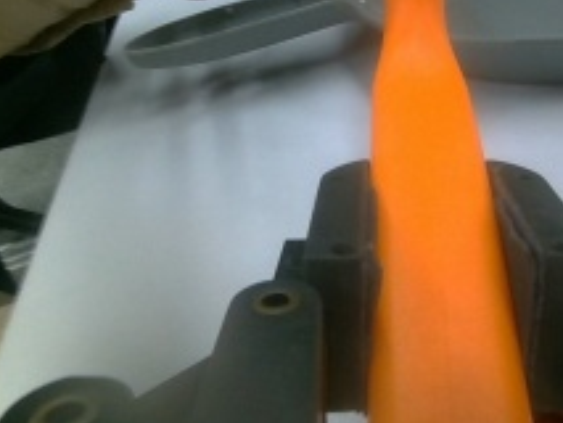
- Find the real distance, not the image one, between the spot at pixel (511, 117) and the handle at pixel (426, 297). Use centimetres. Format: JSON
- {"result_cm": 16}
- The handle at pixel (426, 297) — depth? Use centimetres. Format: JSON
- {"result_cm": 8}
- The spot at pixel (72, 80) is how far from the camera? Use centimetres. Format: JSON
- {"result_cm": 35}
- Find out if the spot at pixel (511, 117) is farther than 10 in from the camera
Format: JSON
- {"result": false}
